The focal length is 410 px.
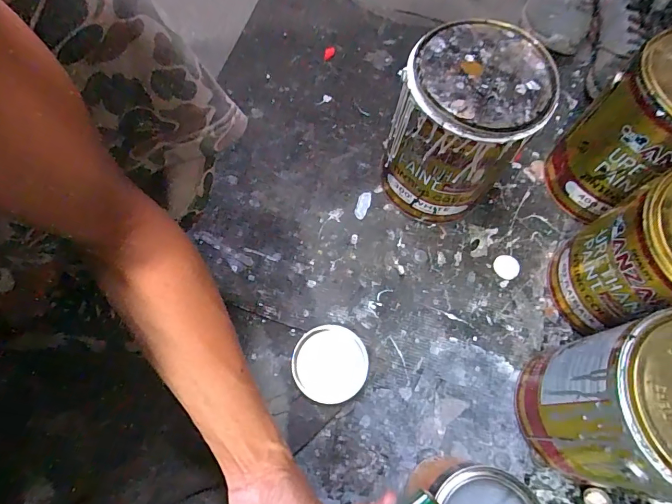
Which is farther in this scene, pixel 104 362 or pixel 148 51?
pixel 104 362

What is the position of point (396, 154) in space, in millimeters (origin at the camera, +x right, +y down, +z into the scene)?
(78, -127, 528)

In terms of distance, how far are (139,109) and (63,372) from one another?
1.117ft

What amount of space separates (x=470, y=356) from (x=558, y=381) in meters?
0.131

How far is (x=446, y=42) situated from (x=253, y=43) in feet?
1.382

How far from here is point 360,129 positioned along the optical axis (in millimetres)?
665

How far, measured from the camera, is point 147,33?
0.270 meters

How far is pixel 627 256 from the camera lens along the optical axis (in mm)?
425

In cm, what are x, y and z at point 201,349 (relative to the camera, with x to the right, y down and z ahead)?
(-10.9, 7.9, 32.9)

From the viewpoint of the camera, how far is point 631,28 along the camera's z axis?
25.55 inches

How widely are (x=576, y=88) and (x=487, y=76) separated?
37.3cm

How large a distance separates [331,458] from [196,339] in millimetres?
265

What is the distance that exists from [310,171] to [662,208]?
441 millimetres

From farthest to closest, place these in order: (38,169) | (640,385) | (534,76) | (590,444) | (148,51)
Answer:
(534,76), (590,444), (640,385), (148,51), (38,169)

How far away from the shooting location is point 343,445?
49.8 cm

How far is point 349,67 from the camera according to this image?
705 millimetres

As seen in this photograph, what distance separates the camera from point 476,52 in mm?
449

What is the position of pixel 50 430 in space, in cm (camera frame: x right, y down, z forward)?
(-32.7, 20.5, 46.6)

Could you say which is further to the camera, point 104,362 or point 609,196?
point 609,196

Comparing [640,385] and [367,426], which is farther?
[367,426]

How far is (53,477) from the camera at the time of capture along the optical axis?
0.462 m

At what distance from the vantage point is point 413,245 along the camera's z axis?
60.0cm

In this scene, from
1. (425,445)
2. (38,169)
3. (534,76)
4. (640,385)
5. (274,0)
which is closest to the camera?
(38,169)
